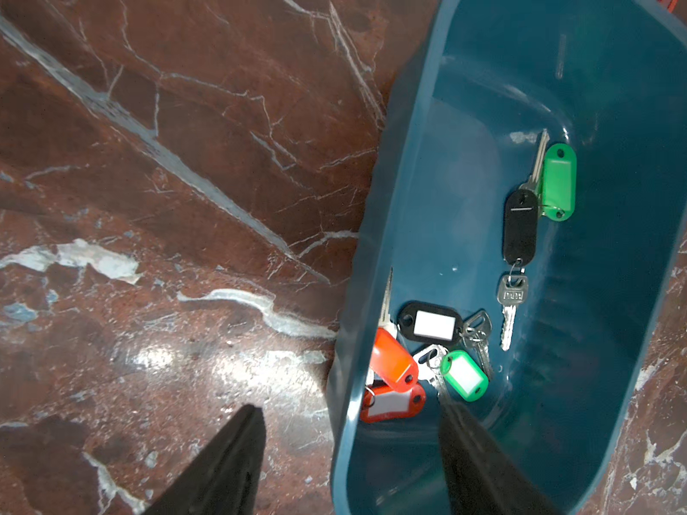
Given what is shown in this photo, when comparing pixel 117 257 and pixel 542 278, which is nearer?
pixel 117 257

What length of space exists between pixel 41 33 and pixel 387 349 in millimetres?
206

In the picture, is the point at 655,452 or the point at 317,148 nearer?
the point at 317,148

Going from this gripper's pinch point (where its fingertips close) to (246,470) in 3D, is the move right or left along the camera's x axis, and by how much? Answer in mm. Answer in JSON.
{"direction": "left", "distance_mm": 31}

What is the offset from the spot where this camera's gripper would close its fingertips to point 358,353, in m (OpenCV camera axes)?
(0.003, -0.018, 0.009)

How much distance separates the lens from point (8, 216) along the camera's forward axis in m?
0.123

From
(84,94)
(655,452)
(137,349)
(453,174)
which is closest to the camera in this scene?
(84,94)

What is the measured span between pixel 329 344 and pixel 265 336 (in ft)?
0.122

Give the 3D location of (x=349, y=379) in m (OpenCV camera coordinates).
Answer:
(0.002, 0.043, 0.108)

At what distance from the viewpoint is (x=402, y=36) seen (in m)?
0.156

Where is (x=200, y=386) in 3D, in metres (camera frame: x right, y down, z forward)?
(-0.075, 0.064, 0.155)

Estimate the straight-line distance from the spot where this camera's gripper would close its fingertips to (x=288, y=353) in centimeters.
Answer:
7.8

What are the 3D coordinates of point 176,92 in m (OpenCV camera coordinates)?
(-0.075, -0.070, 0.132)

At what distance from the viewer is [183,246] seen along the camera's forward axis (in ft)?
0.469

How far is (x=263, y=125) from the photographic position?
0.144 meters

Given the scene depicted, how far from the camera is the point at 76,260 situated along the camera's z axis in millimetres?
132

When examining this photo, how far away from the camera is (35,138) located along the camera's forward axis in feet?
0.400

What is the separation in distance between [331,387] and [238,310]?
0.062 m

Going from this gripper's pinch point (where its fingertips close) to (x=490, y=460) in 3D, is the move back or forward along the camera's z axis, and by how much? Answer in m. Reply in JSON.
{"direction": "back", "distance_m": 0.028}

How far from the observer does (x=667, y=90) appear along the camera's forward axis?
14.1cm

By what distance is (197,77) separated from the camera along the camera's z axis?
0.438 ft

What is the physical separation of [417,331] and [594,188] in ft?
0.472

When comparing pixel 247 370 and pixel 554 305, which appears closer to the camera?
pixel 247 370

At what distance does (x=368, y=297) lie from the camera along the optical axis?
0.340 feet

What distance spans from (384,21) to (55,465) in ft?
0.870

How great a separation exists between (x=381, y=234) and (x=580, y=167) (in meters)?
0.179

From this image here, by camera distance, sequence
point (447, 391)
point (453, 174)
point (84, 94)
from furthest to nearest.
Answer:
1. point (447, 391)
2. point (453, 174)
3. point (84, 94)
